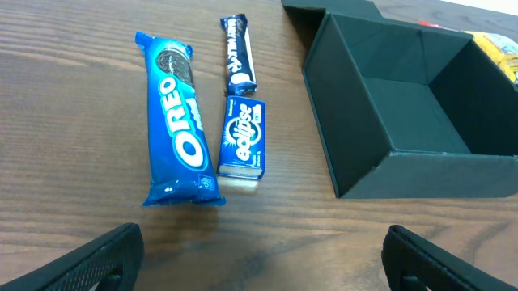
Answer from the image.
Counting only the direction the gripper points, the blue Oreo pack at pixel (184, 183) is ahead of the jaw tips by 7.9 centimetres.
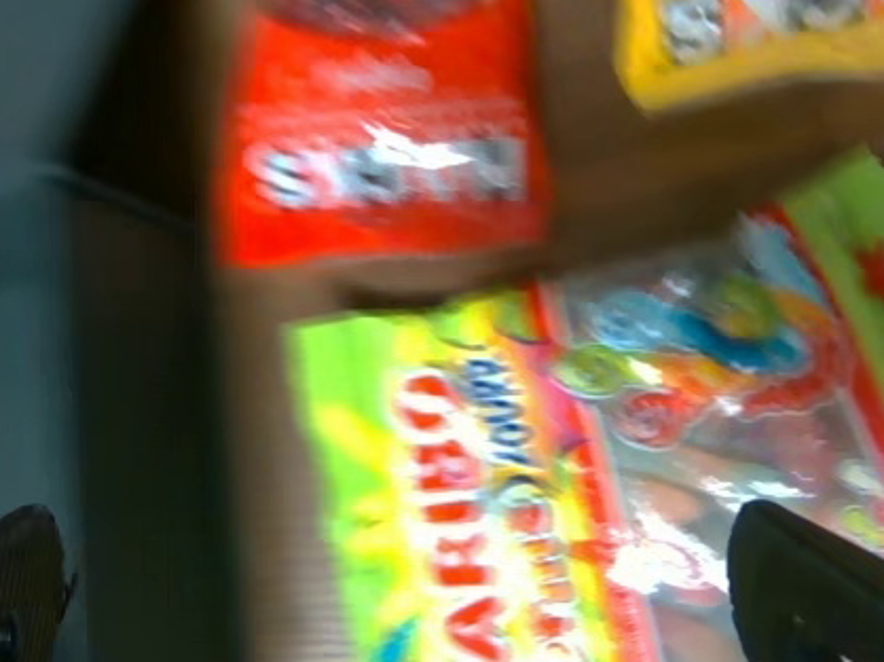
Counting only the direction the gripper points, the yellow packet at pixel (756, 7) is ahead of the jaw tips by 13.8 centimetres.
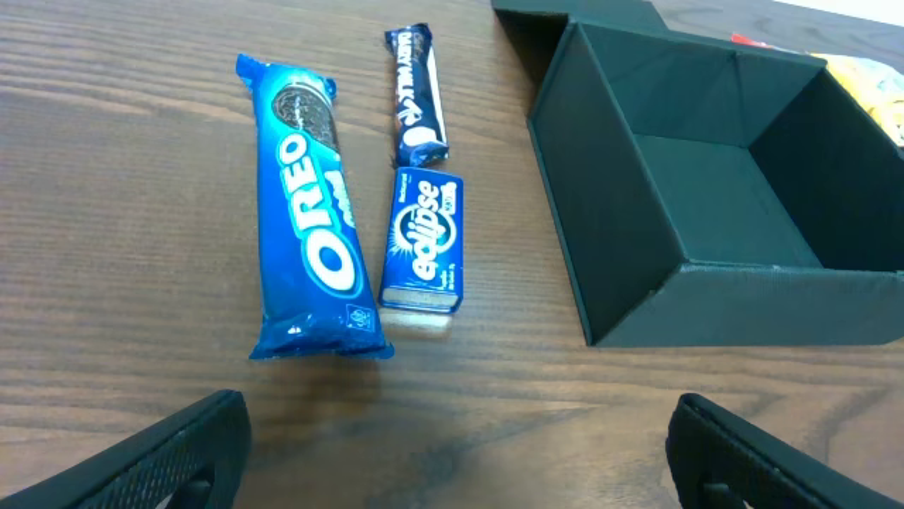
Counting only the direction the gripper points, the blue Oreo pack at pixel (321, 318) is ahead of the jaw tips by 8.0 centimetres.
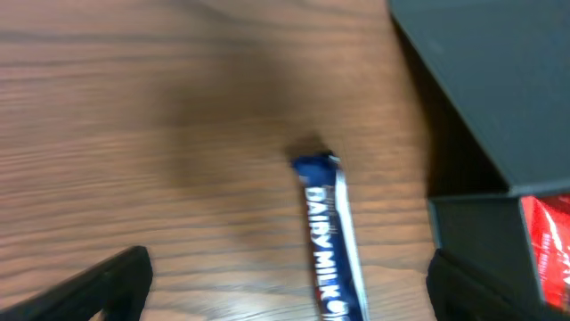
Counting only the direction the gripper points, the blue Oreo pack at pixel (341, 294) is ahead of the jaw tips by 6.1 centimetres.
